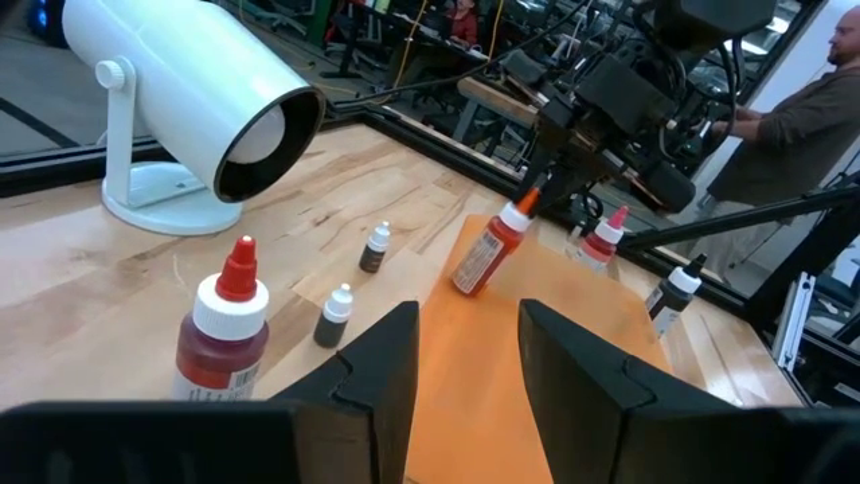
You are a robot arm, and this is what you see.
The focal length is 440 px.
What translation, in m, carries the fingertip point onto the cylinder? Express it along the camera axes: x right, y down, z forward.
(-0.137, -0.106, 0.164)
